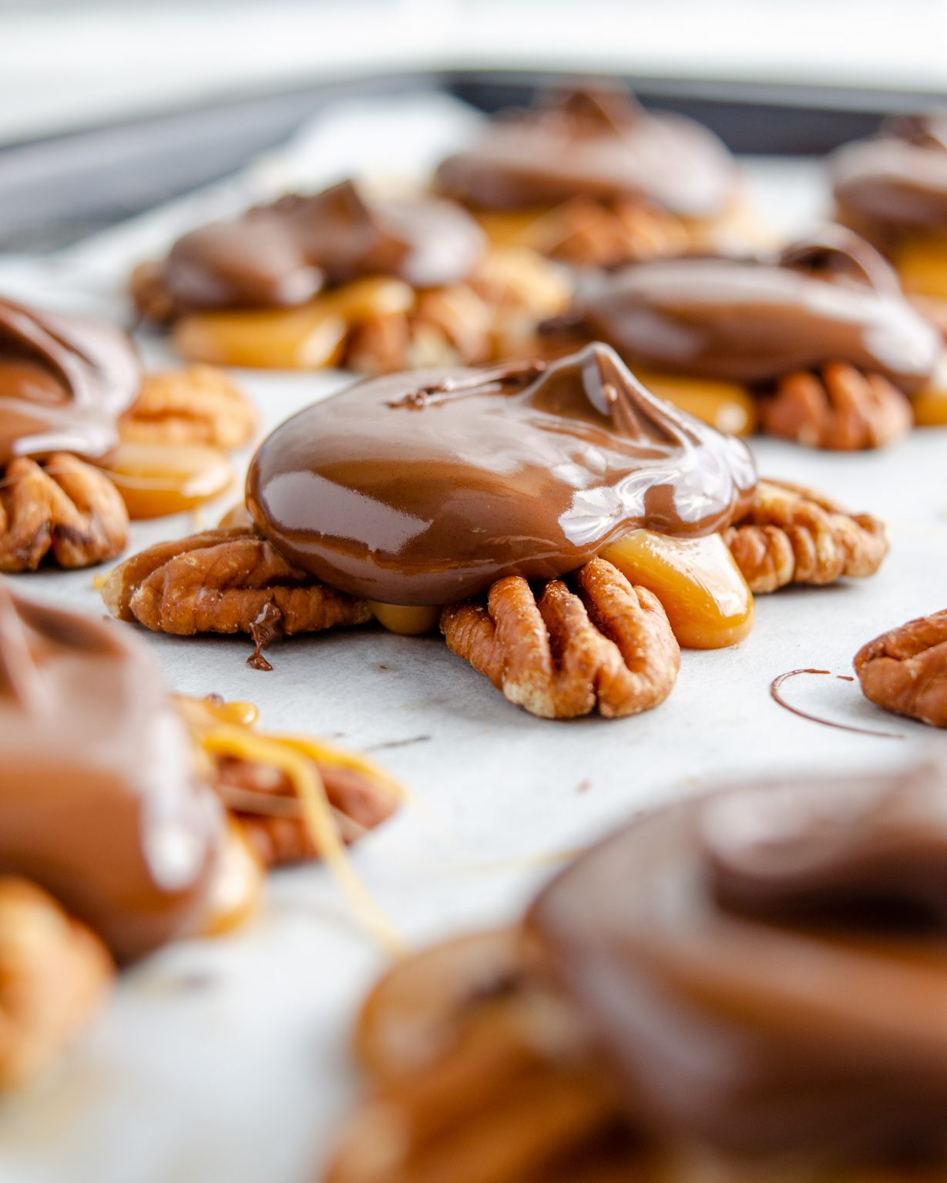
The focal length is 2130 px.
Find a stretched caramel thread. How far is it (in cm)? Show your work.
Pixel: (310, 814)
Edge pixels: (230, 724), (403, 951)
Apparent span = sqrt((403 - 230)^2 + (951 - 724)^2) = 285 px
Real span: about 2.1 cm
Depth = focal length * real span / apparent span = 2130 * 2.1 / 285 = 15.7 cm
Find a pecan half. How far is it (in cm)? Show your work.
Pixel: (223, 588)
Edge pixels: (109, 578), (367, 604)
Apparent span = sqrt((367 - 109)^2 + (604 - 578)^2) = 259 px
Real span: about 2.3 cm
Depth = focal length * real span / apparent span = 2130 * 2.3 / 259 = 18.9 cm
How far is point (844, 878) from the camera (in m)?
0.132
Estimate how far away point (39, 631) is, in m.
0.155
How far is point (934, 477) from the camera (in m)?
0.244
